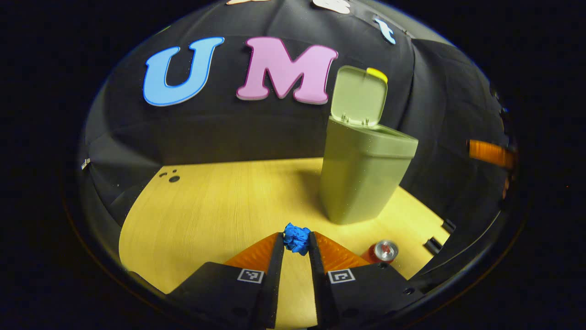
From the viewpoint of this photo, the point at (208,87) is 35.3 centimeters away.
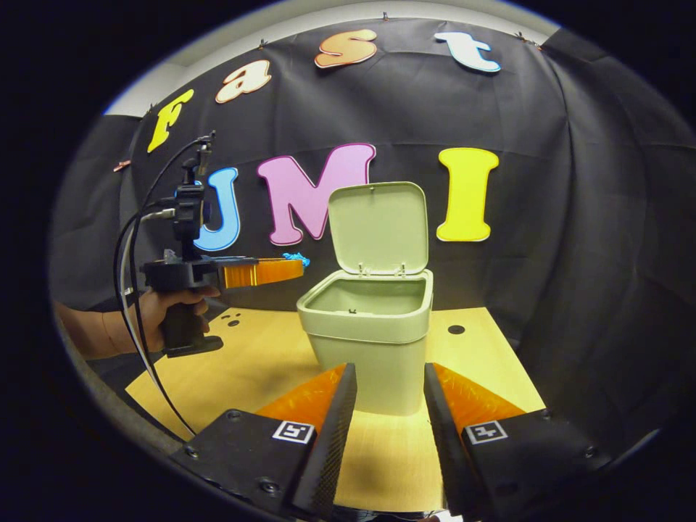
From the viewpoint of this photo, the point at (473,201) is 54.4 centimeters away.
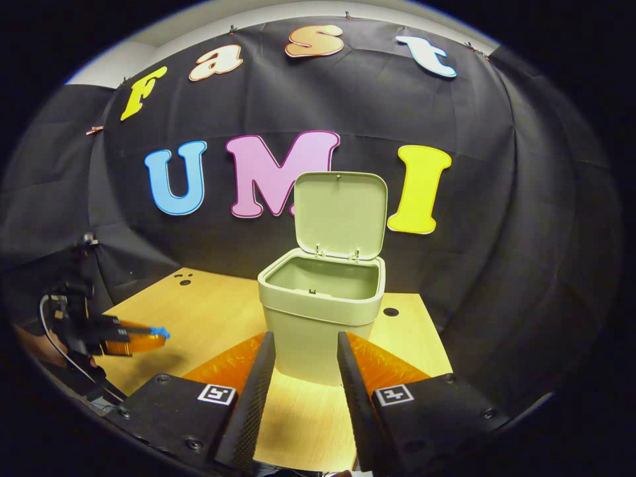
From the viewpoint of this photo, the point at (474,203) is 54.3 centimeters away.
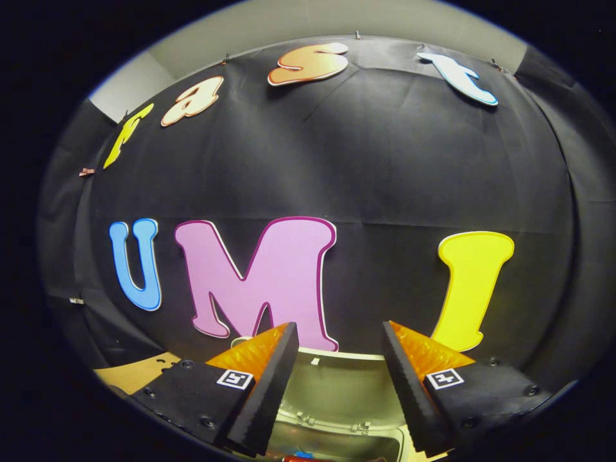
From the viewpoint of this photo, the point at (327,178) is 32.4 centimeters away.
